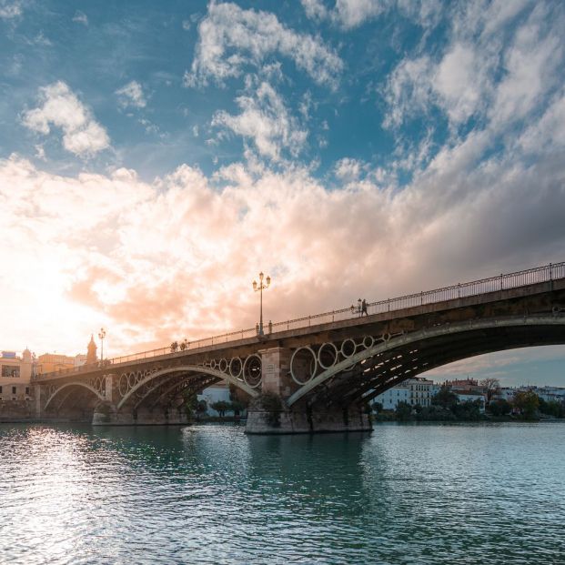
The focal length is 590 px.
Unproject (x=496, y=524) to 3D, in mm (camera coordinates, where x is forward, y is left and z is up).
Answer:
(15867, -5798, -6563)

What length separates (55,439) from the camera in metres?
54.6

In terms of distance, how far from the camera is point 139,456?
3612cm

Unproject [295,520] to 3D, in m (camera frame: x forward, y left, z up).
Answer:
(16.11, -0.35, -6.56)

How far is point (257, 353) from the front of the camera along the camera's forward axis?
5512 cm

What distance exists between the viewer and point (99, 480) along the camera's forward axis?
24594mm

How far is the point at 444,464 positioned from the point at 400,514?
15.2 meters

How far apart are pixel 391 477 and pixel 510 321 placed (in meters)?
13.4

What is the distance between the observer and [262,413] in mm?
50469

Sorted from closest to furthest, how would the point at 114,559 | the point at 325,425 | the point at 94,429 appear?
1. the point at 114,559
2. the point at 325,425
3. the point at 94,429

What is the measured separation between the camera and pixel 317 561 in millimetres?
12242

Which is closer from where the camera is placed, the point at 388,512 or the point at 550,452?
the point at 388,512

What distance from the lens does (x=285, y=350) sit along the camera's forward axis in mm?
51594

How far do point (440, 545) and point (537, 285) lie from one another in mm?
22681

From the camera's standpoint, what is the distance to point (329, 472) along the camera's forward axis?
86.9 feet

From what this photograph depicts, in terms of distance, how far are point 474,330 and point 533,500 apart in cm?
1928

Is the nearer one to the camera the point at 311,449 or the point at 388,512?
the point at 388,512

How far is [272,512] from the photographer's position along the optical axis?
17.3 meters

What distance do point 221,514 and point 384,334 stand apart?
2802 cm

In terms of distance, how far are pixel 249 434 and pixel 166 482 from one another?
28.8 metres

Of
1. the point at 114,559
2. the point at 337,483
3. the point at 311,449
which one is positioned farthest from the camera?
the point at 311,449

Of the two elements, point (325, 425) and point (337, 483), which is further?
point (325, 425)

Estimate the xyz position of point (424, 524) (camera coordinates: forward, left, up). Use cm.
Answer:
(1574, -382, -651)
